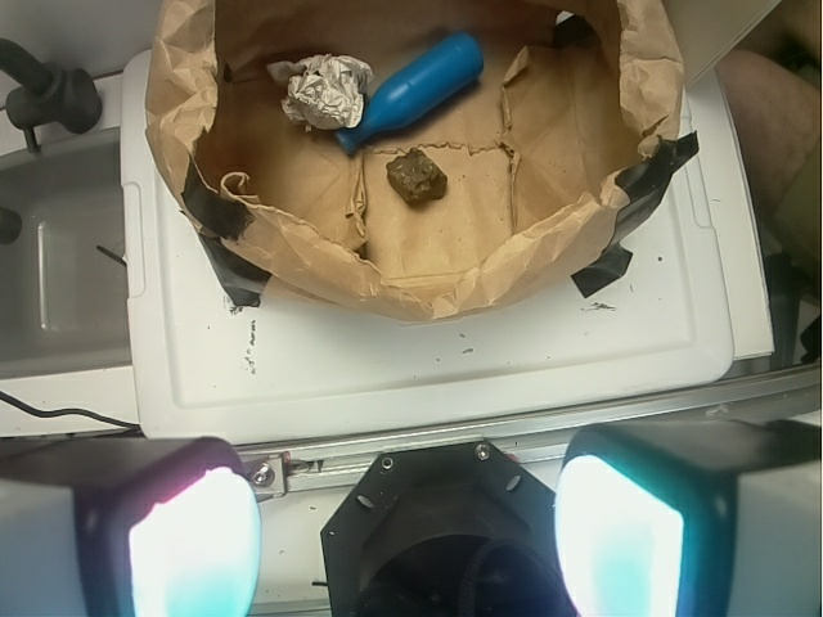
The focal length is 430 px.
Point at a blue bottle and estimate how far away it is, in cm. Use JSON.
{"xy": [414, 88], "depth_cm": 27.3}
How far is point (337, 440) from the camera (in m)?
0.283
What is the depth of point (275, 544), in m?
0.280
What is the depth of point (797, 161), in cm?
37.9
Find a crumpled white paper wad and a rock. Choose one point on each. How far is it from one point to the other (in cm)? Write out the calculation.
Crumpled white paper wad: at (323, 90), depth ≈ 25.1 cm
Rock: at (417, 175), depth ≈ 27.7 cm
Offset in the image plane ≈ 7.3 cm
Depth offset = 27.7 − 25.1 = 2.6 cm
Straight-line distance = √(offset in the image plane² + depth offset²) = √(7.3² + 2.6²) = 7.7 cm
